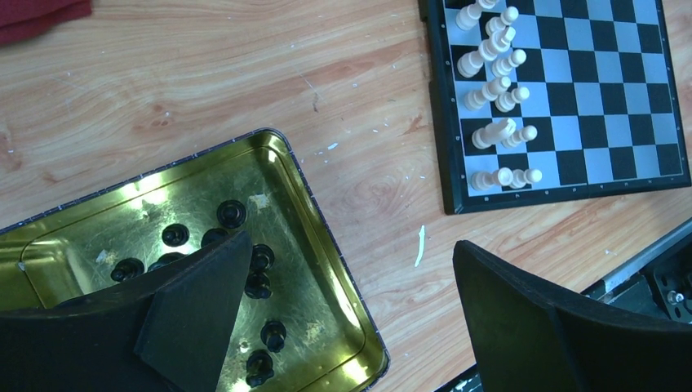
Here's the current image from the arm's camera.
[request] How far are the gripper fingertips from the board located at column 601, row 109 in centimetres?
[reply] 32.1 cm
[request] How much more must the gripper move forward for its fingers to be level with the glossy yellow-green tray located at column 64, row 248 in centimetres?
[reply] 3.0 cm
[request] how far is the glossy yellow-green tray off the gripper centerline, left or right in centimetres?
[reply] left by 17.8 cm
